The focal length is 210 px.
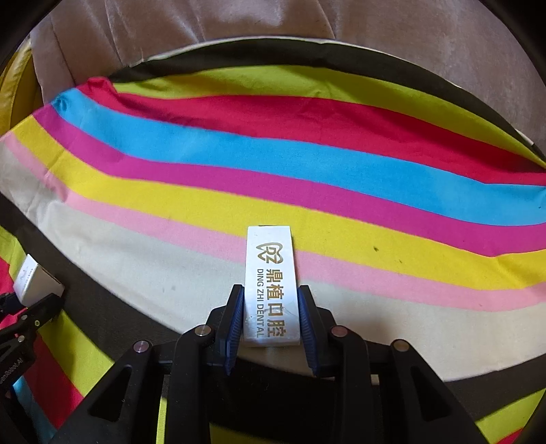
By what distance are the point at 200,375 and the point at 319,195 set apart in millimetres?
159

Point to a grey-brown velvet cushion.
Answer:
(273,24)

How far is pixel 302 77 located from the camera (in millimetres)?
185

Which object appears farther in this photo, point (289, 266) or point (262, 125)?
point (262, 125)

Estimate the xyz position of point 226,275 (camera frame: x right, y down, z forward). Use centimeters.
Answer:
(-2.8, 2.6, 12.8)

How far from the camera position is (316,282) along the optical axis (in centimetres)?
12.5

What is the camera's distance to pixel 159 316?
108mm

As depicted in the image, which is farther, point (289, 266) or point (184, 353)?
point (289, 266)

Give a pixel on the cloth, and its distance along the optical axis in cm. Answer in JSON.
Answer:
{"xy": [307, 170], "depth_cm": 19.6}

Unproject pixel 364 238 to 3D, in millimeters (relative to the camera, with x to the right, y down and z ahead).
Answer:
(70, 3, 146)

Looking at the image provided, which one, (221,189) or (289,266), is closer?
(289,266)

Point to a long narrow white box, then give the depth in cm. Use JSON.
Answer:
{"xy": [269, 283], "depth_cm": 11.8}

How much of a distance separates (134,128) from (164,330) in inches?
10.73

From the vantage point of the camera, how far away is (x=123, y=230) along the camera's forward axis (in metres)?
0.152

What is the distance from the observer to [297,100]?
0.673 feet

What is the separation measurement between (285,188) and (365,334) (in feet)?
0.433

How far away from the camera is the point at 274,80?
195 millimetres

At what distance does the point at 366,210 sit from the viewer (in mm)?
164

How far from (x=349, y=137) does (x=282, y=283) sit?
0.619ft

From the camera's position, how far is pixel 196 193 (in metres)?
0.178
